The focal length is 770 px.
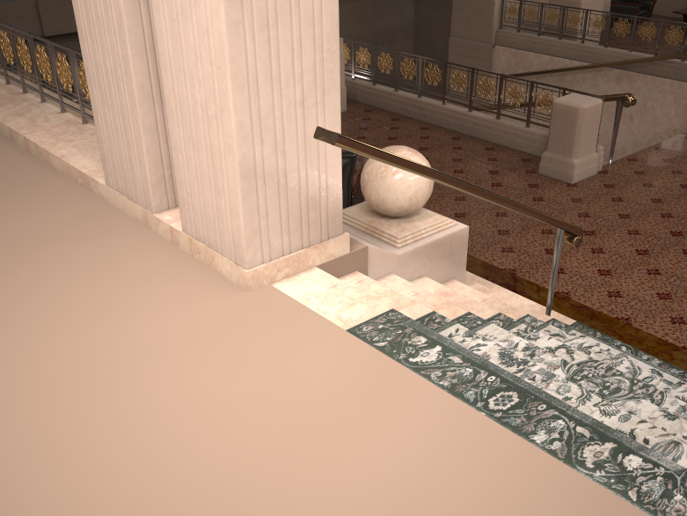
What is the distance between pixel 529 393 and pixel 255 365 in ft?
4.17

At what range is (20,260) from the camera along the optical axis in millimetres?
4707

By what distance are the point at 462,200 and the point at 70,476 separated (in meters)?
5.64

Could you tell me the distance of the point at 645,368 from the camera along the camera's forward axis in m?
4.73

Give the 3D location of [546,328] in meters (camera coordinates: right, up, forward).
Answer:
(1.28, -0.45, 4.88)

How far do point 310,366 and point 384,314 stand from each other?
0.60 meters

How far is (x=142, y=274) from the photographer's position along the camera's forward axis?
451 centimetres

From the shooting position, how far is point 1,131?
273 inches

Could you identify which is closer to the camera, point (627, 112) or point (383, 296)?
point (383, 296)

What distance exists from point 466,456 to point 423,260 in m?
2.30

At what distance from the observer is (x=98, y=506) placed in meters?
2.84

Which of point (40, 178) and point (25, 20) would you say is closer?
point (40, 178)

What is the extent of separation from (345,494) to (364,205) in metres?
3.05

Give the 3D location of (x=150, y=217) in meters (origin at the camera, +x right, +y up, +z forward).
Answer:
(-1.24, 0.25, 5.02)

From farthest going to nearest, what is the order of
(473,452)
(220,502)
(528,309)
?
1. (528,309)
2. (473,452)
3. (220,502)

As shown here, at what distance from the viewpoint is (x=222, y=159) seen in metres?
4.09

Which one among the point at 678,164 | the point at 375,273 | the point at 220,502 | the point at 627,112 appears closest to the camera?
the point at 220,502

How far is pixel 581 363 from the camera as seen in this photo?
4303mm

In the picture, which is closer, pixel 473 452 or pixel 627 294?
pixel 473 452

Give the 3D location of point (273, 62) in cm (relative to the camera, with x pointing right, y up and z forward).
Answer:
(-35, 96, 394)

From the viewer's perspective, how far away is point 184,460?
3058mm

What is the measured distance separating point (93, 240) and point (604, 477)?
11.2ft

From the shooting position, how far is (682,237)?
7080 mm
